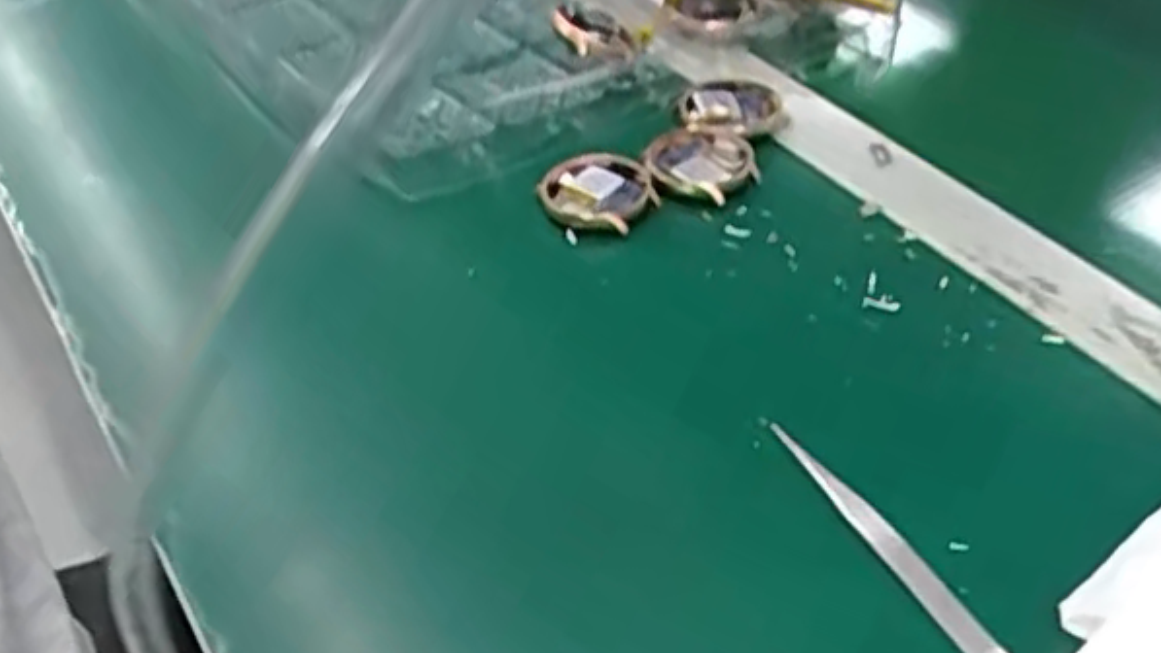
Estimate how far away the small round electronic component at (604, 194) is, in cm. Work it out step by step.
Endpoints: (535, 187), (658, 198)
Physical size ≈ 5.2 cm
Size in the image = √((658 − 535)² + (198 − 187)²) = 123 px
Focal length ≈ 1120 px
Depth = focal length × physical size ÷ size in the image = 1120 × 5.2 ÷ 123 = 47.3 cm
